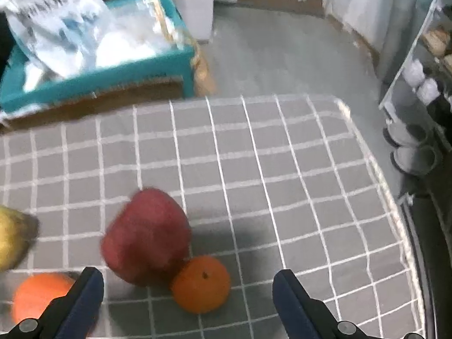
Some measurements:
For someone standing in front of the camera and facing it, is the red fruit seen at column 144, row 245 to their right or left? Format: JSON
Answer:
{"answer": "right"}
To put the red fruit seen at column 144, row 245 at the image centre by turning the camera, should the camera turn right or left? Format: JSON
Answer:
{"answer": "left"}
